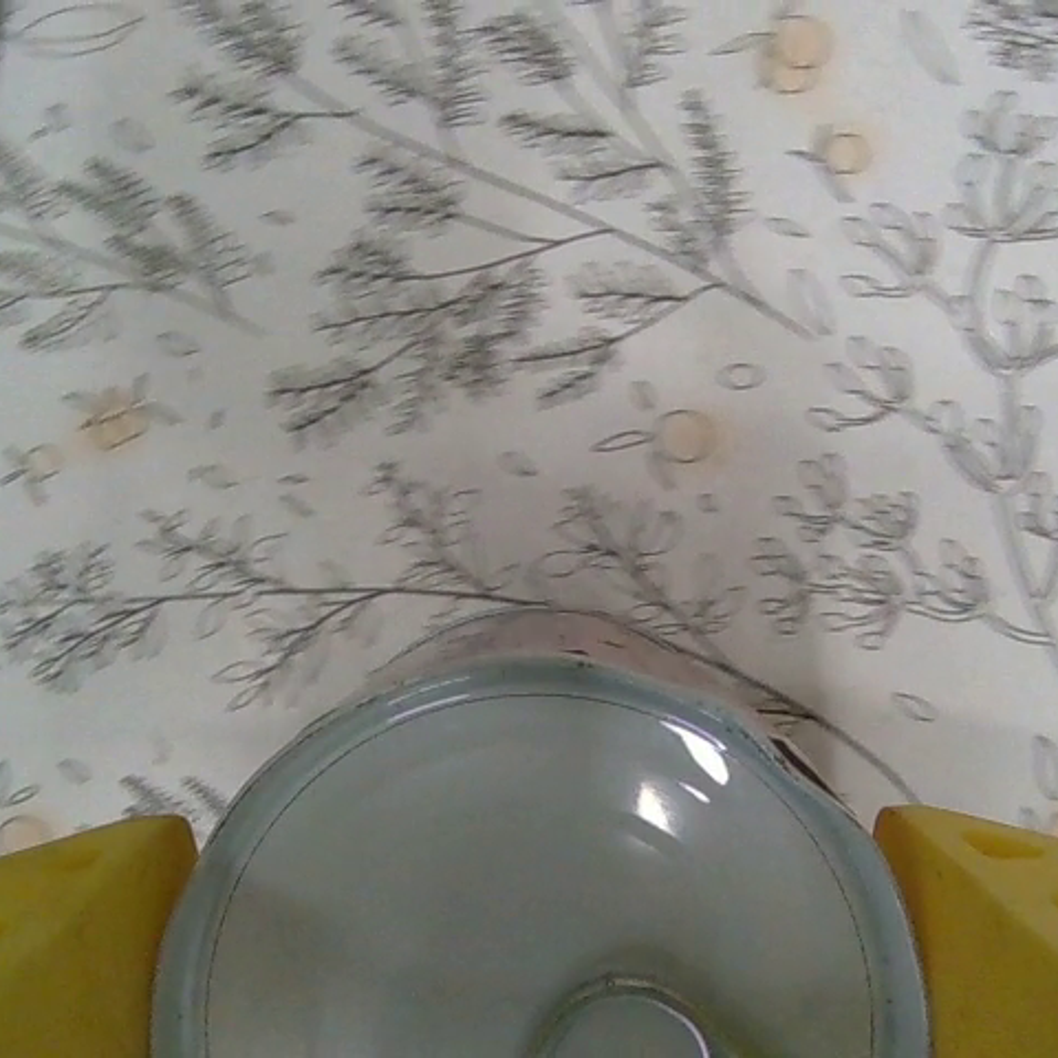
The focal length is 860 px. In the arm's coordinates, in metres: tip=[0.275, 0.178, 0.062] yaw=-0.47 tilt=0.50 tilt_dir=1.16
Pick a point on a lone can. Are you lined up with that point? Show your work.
Lone can: pixel (541, 882)
Spot straight below the gripper: (535, 856)
Offset right in the image ≈ 0.001 m
Offset up in the image ≈ 0.003 m
Image right, in the arm's axes = (cos(yaw), sin(yaw)) = (cos(-0.47), sin(-0.47)) = (0.892, -0.453)
Image up, in the arm's axes = (-sin(yaw), cos(yaw)) = (0.453, 0.892)
Move = offset right × image right + offset up × image up = 0.001 × (0.892, -0.453) + 0.003 × (0.453, 0.892) = (0.002, 0.002) m
Target = tip + move = (0.275, 0.178) + (0.002, 0.002) = (0.277, 0.180) m
Distance to move = √(0.002² + 0.002²) = 0.003 m
Lined up (within 0.02 m)? 0.003 < 0.02, so yes
